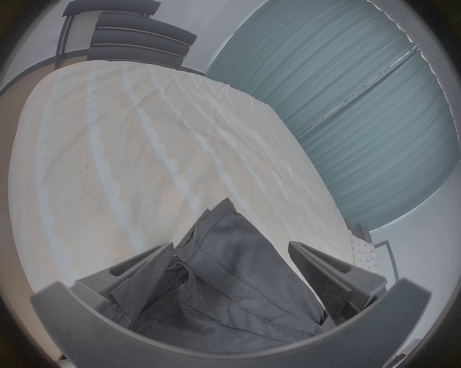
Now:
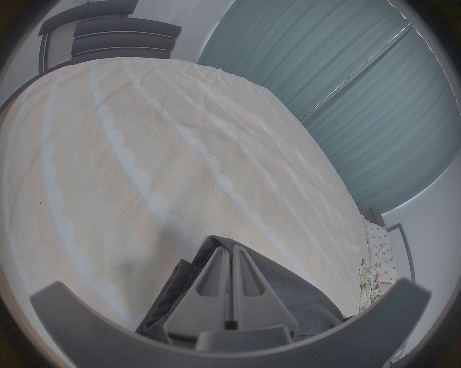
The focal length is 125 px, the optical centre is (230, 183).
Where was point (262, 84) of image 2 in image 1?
[265, 99]
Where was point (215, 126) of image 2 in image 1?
[222, 136]
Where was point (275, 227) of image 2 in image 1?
[259, 216]
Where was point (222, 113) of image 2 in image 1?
[227, 127]
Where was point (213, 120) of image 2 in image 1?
[220, 132]
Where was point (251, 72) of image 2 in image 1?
[256, 87]
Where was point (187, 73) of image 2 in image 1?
[201, 88]
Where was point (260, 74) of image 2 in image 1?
[264, 90]
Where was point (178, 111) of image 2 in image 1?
[195, 121]
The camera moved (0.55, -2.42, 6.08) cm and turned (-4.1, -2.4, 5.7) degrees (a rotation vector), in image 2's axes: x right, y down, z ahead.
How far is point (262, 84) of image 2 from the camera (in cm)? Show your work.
In image 1: (265, 99)
Lens distortion: too large to triangulate
Estimated depth ≈ 119.4 cm
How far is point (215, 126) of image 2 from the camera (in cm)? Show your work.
In image 1: (222, 136)
Lens distortion: small
With the camera's turn undone = (222, 136) rotated by (4.1, 2.4, -5.7) degrees = (222, 126)
Disparity in x = 222 - 215 = 7 px, too small to triangulate
Estimated depth ≈ 19.7 cm
